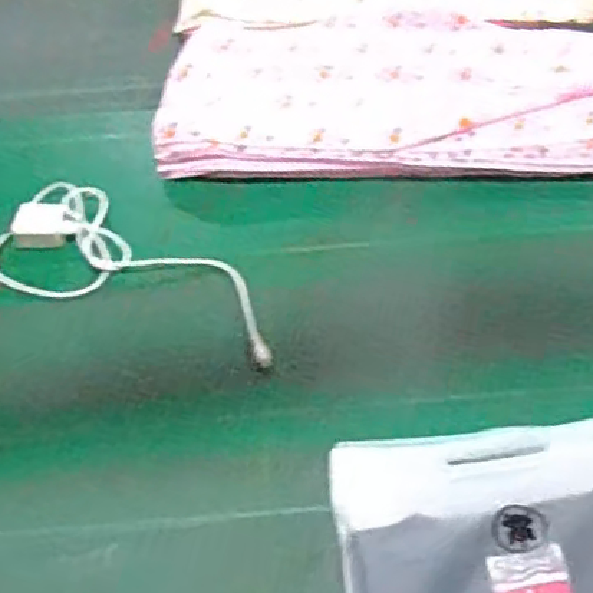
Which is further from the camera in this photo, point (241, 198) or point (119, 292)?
point (241, 198)

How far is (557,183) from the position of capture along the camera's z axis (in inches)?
32.74

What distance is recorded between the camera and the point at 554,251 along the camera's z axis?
810 mm

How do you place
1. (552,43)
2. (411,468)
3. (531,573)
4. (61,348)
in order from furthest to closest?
(552,43)
(61,348)
(411,468)
(531,573)

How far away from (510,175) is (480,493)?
1.201 ft

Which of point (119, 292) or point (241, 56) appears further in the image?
point (241, 56)

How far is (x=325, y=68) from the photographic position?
938mm

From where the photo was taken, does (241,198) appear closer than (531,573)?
No

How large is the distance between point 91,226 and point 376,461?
383mm

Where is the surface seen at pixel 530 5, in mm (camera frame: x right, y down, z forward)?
(294, -367, 1045)

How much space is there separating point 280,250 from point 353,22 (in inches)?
13.24

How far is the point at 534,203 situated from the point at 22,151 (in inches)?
22.87

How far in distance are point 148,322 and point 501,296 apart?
335 mm

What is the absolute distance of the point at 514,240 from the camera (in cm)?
81.7

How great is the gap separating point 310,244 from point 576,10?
1.578 ft

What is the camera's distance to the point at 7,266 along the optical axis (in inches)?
33.37

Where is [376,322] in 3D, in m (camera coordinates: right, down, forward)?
(0.079, 0.025, 0.824)

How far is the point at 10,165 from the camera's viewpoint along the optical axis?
98.2cm

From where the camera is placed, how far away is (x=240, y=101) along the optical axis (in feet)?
2.99

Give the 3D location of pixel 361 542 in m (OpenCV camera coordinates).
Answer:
(0.045, 0.170, 0.580)

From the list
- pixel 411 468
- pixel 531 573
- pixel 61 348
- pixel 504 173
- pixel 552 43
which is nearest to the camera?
pixel 531 573

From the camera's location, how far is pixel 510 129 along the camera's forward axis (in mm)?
848

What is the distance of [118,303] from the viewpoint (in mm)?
781
